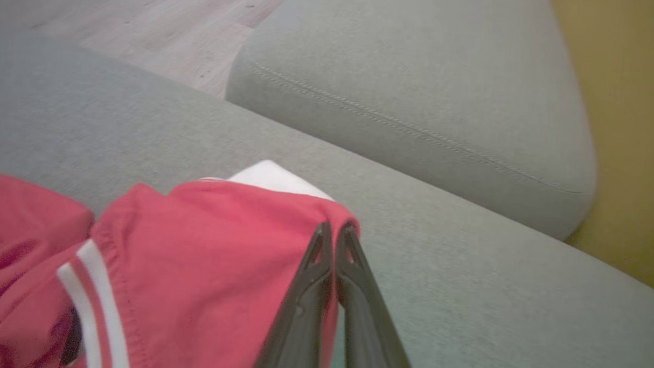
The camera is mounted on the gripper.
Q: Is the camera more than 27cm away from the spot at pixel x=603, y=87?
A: yes
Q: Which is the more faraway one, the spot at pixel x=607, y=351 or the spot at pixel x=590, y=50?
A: spot at pixel x=590, y=50
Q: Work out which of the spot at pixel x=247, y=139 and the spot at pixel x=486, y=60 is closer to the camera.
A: spot at pixel x=247, y=139
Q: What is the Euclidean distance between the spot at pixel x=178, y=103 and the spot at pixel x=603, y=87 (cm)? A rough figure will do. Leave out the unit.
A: 67
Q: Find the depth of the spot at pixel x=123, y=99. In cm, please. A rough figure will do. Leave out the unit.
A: 25
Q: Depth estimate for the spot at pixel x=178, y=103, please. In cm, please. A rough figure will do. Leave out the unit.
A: 26
